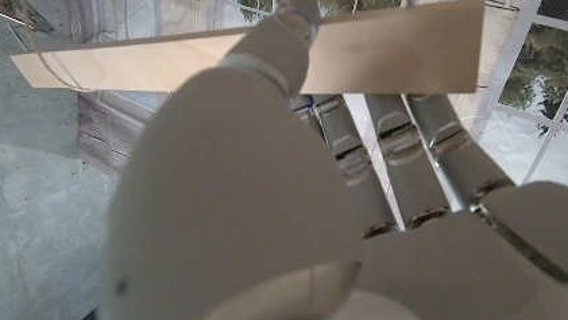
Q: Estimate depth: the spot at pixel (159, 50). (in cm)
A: 19.3
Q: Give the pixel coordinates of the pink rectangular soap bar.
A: not found
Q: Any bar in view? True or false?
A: true
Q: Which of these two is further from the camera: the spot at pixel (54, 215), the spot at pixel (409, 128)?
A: spot at pixel (54, 215)
